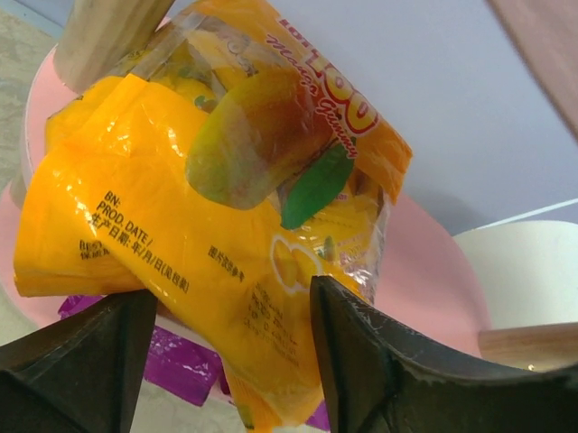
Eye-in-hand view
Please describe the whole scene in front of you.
A shiny orange packet with a mango picture and the words "Mango Gummy" is crumpled on a pink surface, with my dark gripper fingers at its lower edge. Something purple and shiny lies beneath it. Wooden cylindrical pieces and a white curved object are visible around the edges.
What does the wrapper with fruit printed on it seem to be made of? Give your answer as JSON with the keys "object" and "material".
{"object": "wrapper with fruit printed on it", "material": "plastic film"}
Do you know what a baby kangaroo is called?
A joey
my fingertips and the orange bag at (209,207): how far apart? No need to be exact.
Roughly 5 cm.
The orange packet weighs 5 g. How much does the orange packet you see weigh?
5 g
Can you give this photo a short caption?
Gripper at a mango gummy packet
